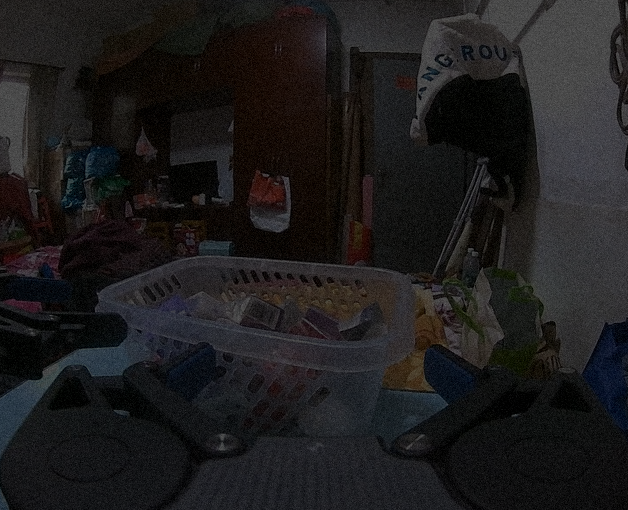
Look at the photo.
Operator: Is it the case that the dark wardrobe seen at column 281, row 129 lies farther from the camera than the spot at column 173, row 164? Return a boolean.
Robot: false
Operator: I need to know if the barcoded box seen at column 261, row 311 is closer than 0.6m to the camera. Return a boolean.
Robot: true
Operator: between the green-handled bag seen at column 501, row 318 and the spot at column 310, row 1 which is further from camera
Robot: the spot at column 310, row 1
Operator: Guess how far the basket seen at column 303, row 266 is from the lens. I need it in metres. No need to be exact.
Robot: 0.4m
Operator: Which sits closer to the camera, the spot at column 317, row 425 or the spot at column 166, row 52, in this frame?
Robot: the spot at column 317, row 425
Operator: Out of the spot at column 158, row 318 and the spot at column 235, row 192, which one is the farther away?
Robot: the spot at column 235, row 192
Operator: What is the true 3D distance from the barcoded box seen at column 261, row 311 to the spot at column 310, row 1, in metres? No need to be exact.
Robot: 3.1m
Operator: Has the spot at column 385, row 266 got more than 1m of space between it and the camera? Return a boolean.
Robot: true
